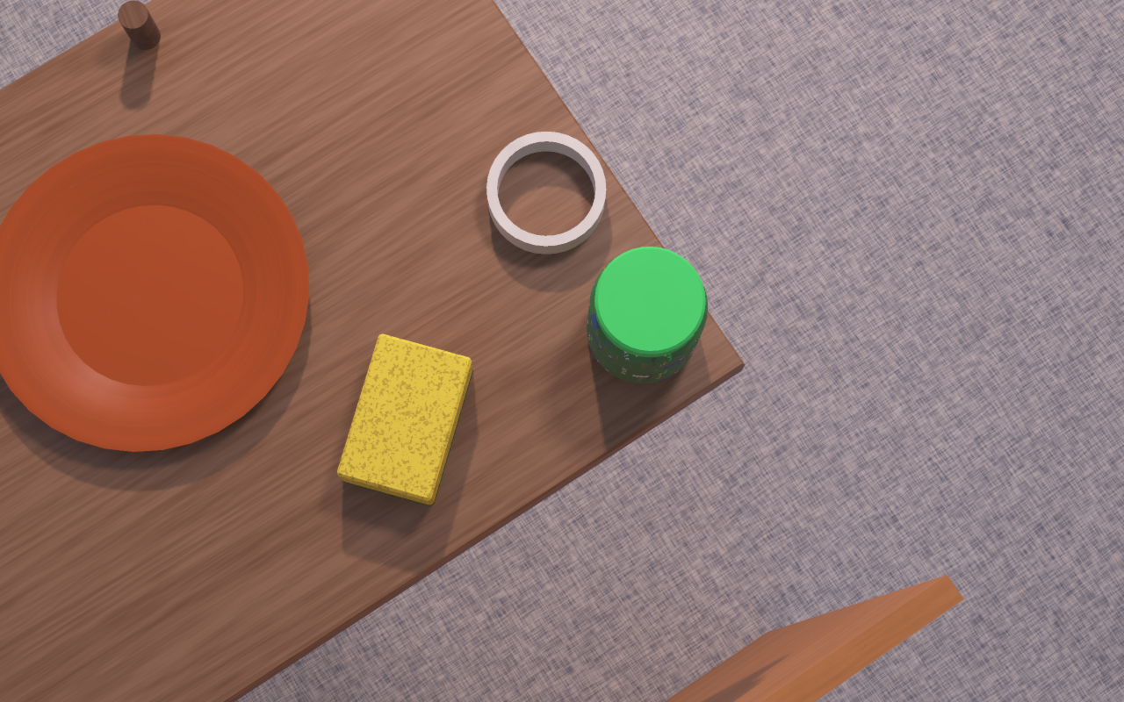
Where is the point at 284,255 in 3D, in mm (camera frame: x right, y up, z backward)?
(-213, 73, -1301)

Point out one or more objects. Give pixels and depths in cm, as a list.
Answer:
- sponge (406, 419): 125.4 cm
- jar (646, 314): 120.6 cm

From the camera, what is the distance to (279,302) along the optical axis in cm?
129.6

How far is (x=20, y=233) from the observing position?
4.272ft

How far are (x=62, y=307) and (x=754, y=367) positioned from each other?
1.065 meters

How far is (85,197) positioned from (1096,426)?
135.6cm

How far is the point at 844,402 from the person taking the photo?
2.152 metres

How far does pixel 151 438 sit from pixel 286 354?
0.118m

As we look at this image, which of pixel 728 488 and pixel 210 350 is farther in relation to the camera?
pixel 728 488

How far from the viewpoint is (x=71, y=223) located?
1312mm

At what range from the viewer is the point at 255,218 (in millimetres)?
1310

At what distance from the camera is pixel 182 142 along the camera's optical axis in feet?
4.316

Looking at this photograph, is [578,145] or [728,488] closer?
[578,145]

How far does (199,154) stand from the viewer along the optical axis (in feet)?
4.315

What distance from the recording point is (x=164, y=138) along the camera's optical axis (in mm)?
1316

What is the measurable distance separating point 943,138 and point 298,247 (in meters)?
1.180

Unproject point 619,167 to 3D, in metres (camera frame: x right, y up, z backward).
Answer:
(0.075, 0.240, -2.212)
